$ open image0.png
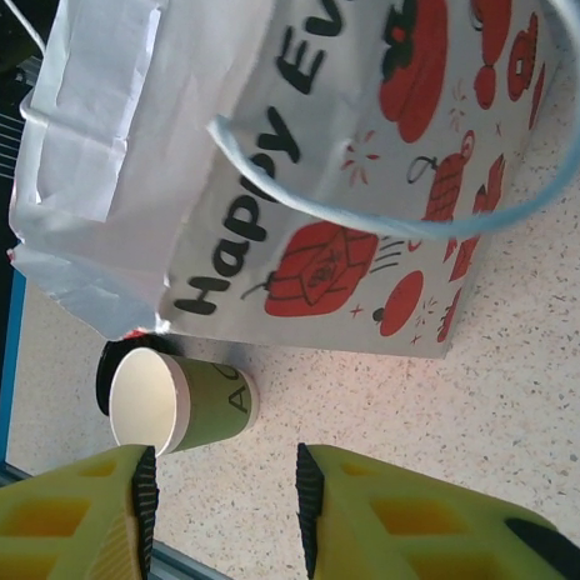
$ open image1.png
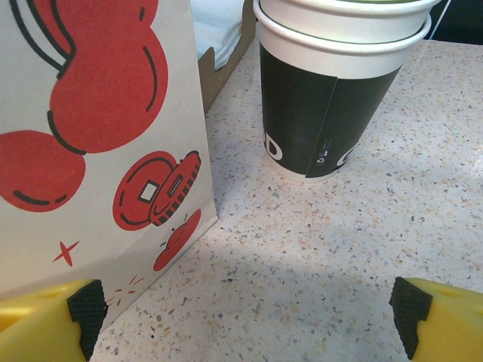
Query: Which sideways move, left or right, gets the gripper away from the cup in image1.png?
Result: left
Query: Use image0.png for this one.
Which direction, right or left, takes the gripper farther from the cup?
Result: right
